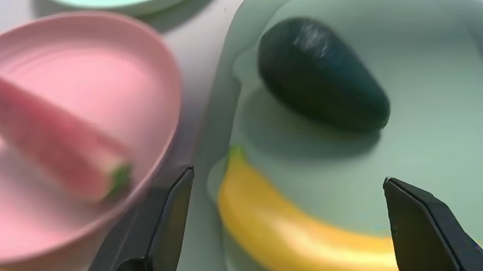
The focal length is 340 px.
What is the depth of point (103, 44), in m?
0.28
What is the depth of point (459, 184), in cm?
20.8
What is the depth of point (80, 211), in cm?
22.0
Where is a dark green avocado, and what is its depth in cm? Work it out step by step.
Location: (307, 66)
Edges: (270, 29), (370, 130)
Apparent span = sqrt((370 - 270)^2 + (130 - 29)^2) = 142 px
Real span: about 9.1 cm
Distance from the camera = focal length * real span / apparent span = 340 * 9.1 / 142 = 21.8 cm
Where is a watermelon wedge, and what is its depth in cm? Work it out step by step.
Location: (75, 156)
Edges: (33, 165), (68, 113)
Apparent span = sqrt((68 - 33)^2 + (165 - 113)^2) = 63 px
Real span: about 4.0 cm
Distance from the camera = focal length * real span / apparent span = 340 * 4.0 / 63 = 21.6 cm
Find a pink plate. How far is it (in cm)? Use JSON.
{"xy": [100, 65], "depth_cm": 27.6}
